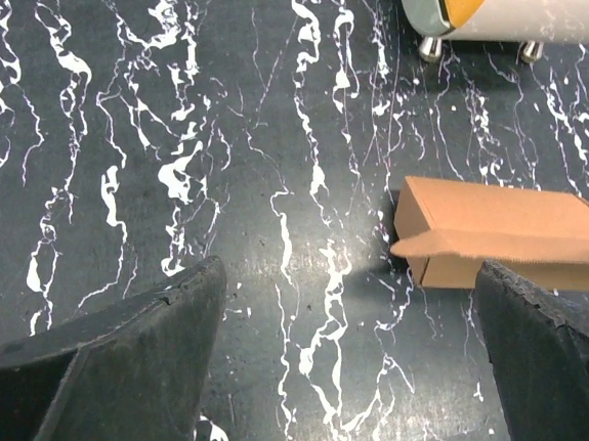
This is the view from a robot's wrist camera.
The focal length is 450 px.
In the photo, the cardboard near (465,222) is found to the right of the gripper.
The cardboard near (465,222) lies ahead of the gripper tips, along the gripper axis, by 0.125 m.
